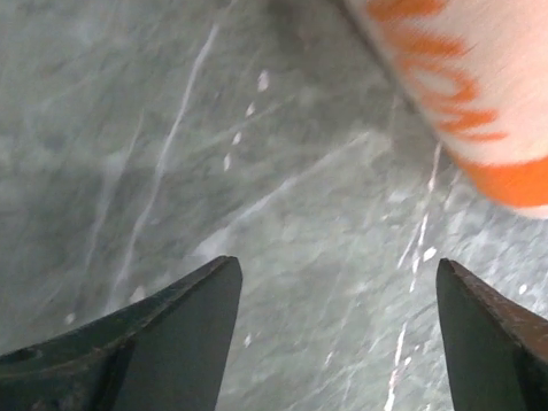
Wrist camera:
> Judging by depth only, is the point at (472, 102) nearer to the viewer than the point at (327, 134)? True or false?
True.
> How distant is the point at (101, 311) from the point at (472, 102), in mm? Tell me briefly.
About 138 mm apart.
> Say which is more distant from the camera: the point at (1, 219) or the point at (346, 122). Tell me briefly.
The point at (346, 122) is more distant.
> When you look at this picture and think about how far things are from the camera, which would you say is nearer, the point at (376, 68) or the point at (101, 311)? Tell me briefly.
Going with the point at (101, 311).
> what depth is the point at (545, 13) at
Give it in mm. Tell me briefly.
Depth: 123 mm.
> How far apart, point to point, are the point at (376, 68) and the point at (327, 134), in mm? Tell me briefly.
Roughly 35 mm in a straight line.
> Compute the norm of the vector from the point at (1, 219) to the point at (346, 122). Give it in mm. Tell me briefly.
The distance is about 119 mm.
